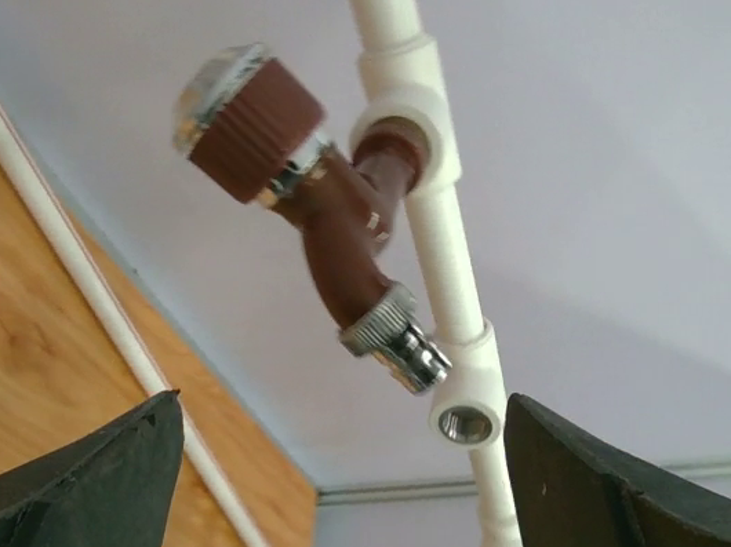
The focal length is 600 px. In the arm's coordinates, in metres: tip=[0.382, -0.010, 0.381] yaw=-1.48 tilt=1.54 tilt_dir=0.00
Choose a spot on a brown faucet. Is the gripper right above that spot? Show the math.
Brown faucet: at (250, 117)
Spot straight below the gripper: left of the picture
Offset right in the picture ≈ -0.040 m (measured in the arm's xy plane; from this camera angle, the point appears right of the landing spot)
Offset up in the picture ≈ 0.068 m
Picture right, in the arm's axes = (cos(yaw), sin(yaw)) = (cos(-1.48), sin(-1.48)) = (0.091, -0.996)
Picture up, in the arm's axes = (-sin(yaw), cos(yaw)) = (0.996, 0.091)
Move = offset right × picture right + offset up × picture up = -0.040 × (0.091, -0.996) + 0.068 × (0.996, 0.091) = (0.064, 0.046) m
New position = tip + move = (0.382, -0.010) + (0.064, 0.046) = (0.446, 0.036) m
Distance to move = √(0.064² + 0.046²) = 0.079 m
Lined up (within 0.02 m)? 0.079 ≥ 0.02, so no
